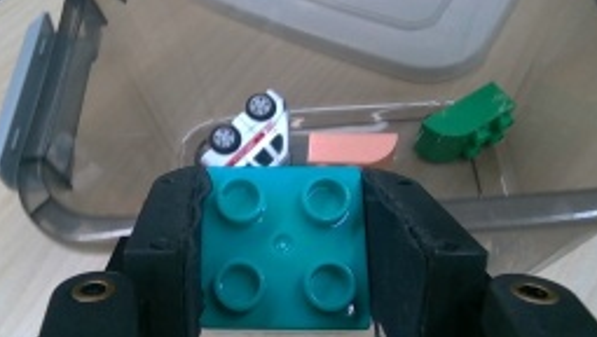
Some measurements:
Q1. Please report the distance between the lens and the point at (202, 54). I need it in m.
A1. Approximately 0.30 meters

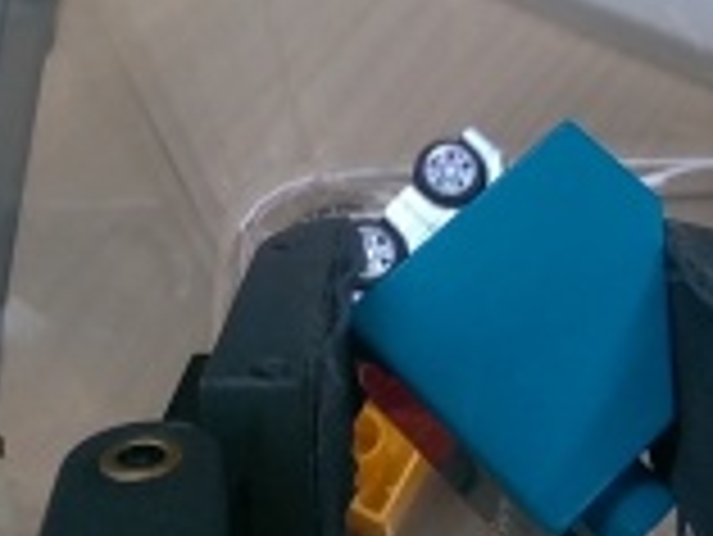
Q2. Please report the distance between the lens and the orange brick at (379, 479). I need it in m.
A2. Approximately 0.23 meters

